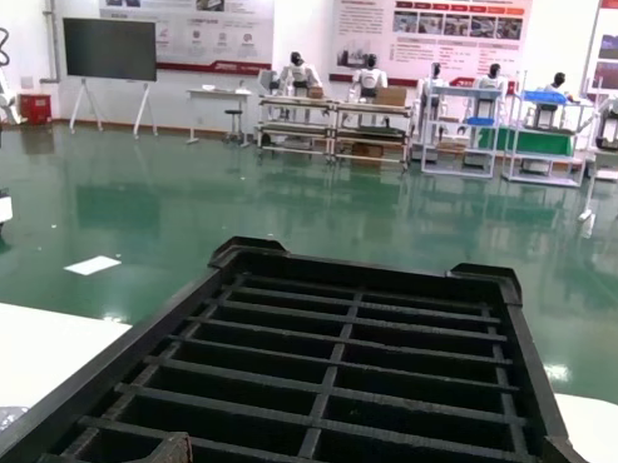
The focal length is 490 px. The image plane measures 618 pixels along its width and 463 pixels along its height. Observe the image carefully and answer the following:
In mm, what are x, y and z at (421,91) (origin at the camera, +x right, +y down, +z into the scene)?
(1382, -1709, 5955)

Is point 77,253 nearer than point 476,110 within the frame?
Yes

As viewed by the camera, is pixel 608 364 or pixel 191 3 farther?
pixel 191 3

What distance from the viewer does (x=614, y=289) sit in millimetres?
2904

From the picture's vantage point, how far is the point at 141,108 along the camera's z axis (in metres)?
6.869

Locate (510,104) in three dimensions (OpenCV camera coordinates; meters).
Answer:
(2.419, -1.525, 5.763)

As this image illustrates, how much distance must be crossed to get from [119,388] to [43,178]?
4823 millimetres

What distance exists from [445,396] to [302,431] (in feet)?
0.412

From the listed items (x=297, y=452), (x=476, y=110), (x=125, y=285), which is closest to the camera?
(x=297, y=452)

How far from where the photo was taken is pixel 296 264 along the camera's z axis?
586 millimetres

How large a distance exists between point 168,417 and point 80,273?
2.609 meters

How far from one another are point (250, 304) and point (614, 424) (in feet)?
1.453

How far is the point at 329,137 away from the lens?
605.8cm

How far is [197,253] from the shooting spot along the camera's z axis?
10.056ft

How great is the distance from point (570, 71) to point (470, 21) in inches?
53.04

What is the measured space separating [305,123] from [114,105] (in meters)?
2.779

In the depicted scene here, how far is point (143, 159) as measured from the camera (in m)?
5.595

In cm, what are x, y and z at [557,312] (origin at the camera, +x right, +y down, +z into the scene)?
(134.6, 43.9, 258.0)

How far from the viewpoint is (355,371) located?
403mm

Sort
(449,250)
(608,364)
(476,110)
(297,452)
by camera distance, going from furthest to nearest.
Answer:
(476,110) > (449,250) > (608,364) > (297,452)

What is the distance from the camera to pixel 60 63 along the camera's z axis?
22.332 ft

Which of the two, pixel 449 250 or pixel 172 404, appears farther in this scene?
pixel 449 250

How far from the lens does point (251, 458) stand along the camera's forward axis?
30.6 cm
